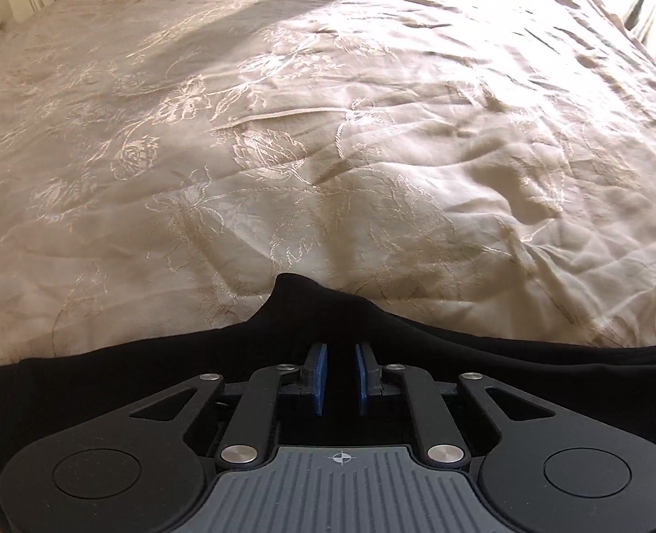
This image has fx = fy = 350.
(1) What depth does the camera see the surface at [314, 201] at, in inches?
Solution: Roughly 9.4 inches from the viewpoint.
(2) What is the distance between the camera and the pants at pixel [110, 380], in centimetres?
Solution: The camera is 16.4 centimetres from the pants at pixel [110, 380].
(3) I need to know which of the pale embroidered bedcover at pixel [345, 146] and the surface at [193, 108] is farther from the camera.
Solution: The surface at [193, 108] sits farther back.
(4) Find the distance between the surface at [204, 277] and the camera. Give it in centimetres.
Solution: It's roughly 21.3 centimetres from the lens.
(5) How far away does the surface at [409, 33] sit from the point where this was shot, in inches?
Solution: Approximately 13.7 inches.
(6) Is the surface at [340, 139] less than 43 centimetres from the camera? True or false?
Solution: True.
